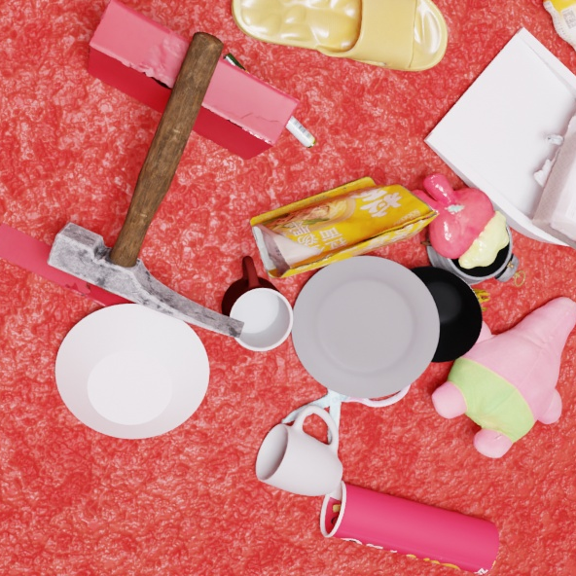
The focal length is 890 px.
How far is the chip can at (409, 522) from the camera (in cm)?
112.6
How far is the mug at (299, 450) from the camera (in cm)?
108.3
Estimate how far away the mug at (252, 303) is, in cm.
103.7
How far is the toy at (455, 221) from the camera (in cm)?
105.3
